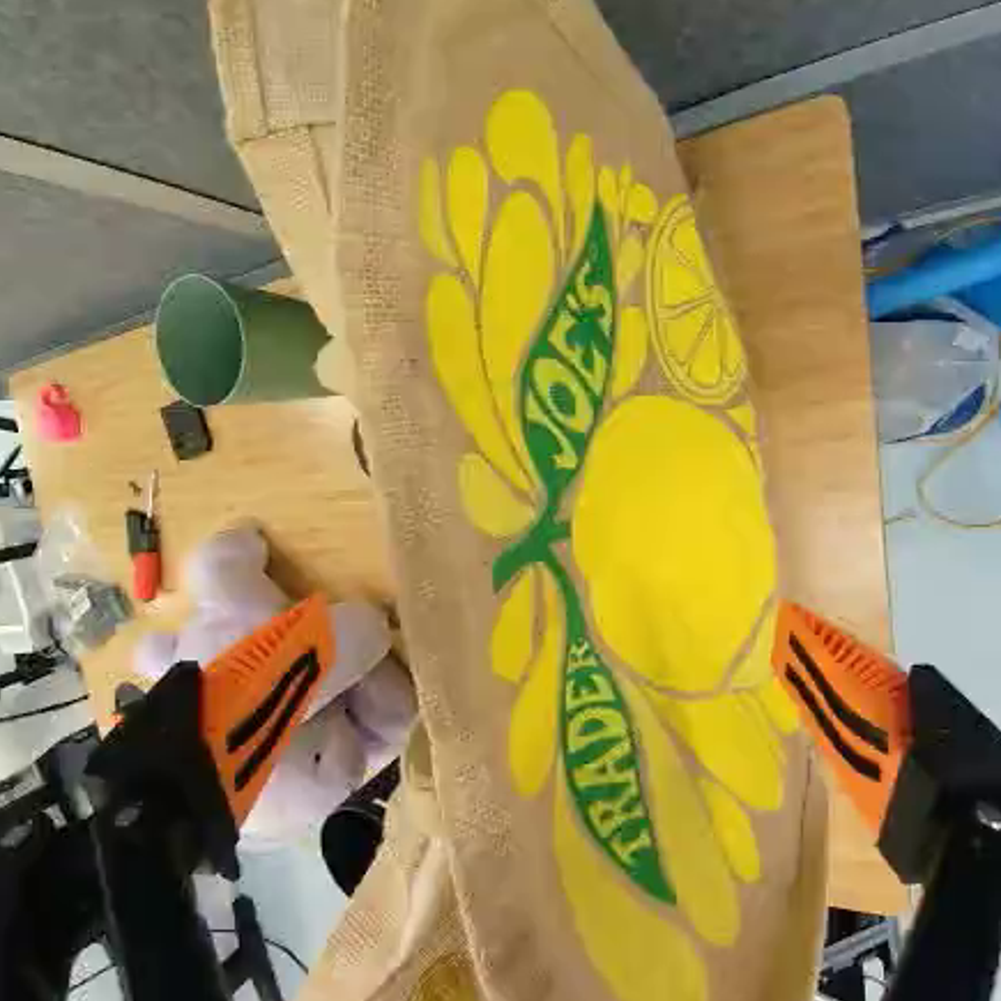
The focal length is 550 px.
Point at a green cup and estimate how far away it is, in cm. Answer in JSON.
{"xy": [203, 330], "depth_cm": 41.1}
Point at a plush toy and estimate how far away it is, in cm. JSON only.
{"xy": [353, 732], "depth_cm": 50.8}
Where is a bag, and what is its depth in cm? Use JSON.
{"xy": [617, 861], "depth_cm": 21.6}
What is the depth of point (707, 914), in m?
0.23
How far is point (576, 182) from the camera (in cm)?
25.3
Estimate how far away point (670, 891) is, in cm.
22.3
